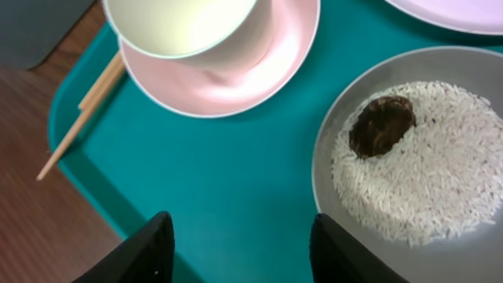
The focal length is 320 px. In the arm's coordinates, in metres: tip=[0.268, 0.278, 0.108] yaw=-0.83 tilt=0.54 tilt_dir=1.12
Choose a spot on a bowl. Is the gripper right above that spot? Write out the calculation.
Bowl: at (499, 258)
Going straight down, the gripper lands at: (279, 181)
Error right in the picture ≈ 0.109 m
Error up in the picture ≈ -0.029 m
Picture right, in the arm's axes = (cos(yaw), sin(yaw)) = (cos(-0.83), sin(-0.83)) = (0.675, -0.738)
Picture up, in the arm's axes = (-sin(yaw), cos(yaw)) = (0.738, 0.675)
Move = error right × picture right + error up × picture up = 0.109 × (0.675, -0.738) + (-0.029) × (0.738, 0.675) = (0.052, -0.100) m
New position = tip + move = (0.268, 0.278) + (0.052, -0.100) = (0.320, 0.178) m
Length of the move = √(0.052² + (-0.100)²) = 0.113 m
Lined up (within 0.02 m)? 0.113 ≥ 0.02, so no
